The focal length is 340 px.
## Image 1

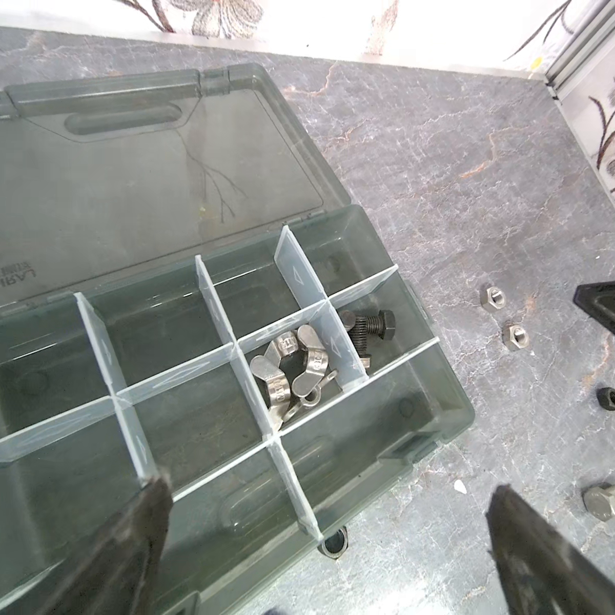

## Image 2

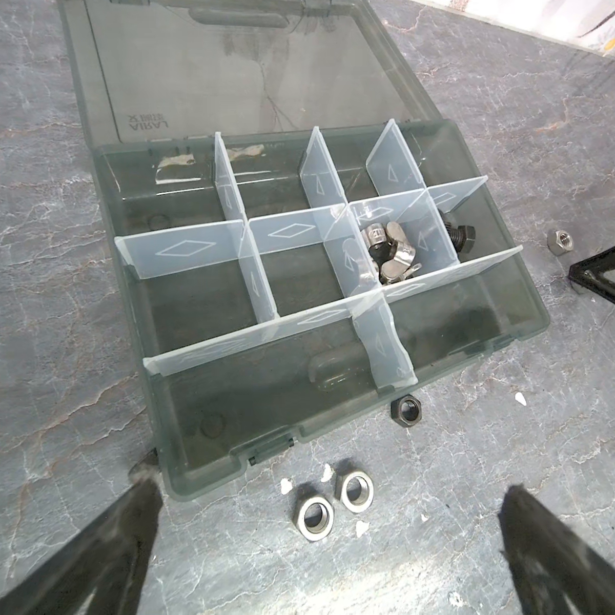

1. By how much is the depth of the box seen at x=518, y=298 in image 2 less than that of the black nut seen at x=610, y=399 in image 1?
68 millimeters
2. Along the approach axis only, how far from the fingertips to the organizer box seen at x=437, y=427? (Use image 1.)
146 millimeters
